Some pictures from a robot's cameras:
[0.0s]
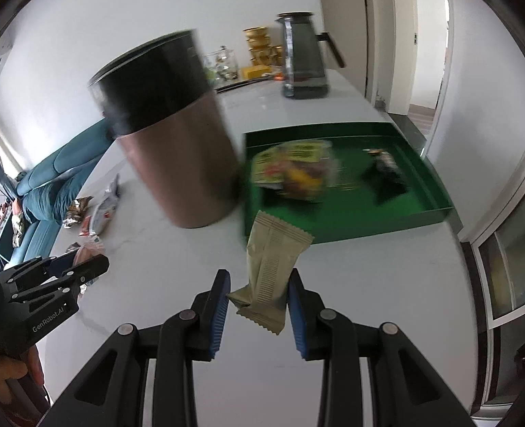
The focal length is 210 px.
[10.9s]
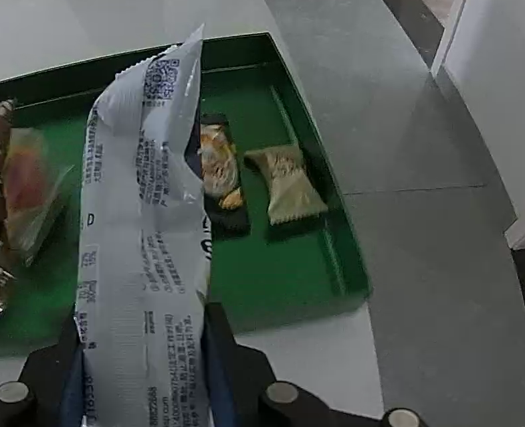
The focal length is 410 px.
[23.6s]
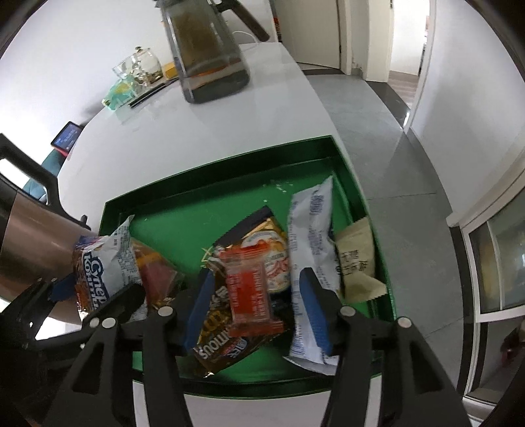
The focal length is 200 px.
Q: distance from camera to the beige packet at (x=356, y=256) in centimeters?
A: approx. 13.9 centimetres
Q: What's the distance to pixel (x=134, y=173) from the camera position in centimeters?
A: approx. 28.6 centimetres
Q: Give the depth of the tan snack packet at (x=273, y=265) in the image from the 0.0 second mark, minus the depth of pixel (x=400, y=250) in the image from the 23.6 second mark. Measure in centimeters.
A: -71.1 centimetres
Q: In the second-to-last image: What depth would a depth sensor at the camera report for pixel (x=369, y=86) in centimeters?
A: approx. 147.5 centimetres
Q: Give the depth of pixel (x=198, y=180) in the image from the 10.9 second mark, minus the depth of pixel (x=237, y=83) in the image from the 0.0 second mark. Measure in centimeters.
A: -49.2 centimetres
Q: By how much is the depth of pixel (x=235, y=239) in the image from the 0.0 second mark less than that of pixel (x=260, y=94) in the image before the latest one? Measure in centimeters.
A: 4.5 centimetres
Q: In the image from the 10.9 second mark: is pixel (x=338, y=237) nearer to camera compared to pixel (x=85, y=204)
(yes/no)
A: no
